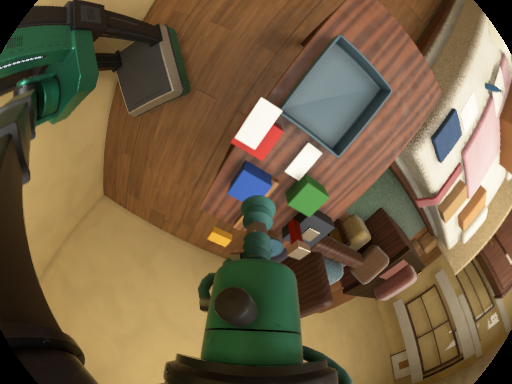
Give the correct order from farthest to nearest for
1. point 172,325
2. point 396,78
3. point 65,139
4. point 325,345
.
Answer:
1. point 325,345
2. point 172,325
3. point 65,139
4. point 396,78

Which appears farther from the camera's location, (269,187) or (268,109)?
(269,187)

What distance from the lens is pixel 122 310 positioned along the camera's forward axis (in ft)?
3.295

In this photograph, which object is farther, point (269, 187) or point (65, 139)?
point (65, 139)

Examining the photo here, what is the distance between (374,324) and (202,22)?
5613 mm

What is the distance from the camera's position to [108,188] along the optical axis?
1.598 meters

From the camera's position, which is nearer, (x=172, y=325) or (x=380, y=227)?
(x=172, y=325)

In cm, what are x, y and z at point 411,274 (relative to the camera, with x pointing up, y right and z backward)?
(-81.6, 153.8, -110.4)

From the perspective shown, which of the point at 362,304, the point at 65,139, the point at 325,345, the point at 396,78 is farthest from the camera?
the point at 362,304

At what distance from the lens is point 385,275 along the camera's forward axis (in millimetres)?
1261

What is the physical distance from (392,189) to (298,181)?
5.190 ft

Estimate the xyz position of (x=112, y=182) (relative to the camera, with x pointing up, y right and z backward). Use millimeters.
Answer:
(110, -1659, -1546)

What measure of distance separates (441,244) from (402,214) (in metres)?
1.255

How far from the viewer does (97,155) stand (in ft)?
4.032

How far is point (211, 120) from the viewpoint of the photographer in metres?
1.204

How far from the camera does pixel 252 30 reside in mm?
817

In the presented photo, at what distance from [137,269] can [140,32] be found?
1.958 metres

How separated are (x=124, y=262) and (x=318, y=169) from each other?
6.342 ft

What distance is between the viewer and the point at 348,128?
0.458 meters

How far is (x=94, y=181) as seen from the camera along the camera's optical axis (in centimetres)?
134.6

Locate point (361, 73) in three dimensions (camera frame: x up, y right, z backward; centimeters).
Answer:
(34.1, 30.3, -35.7)

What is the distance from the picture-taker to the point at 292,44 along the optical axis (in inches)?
34.09

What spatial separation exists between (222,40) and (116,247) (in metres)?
2.126
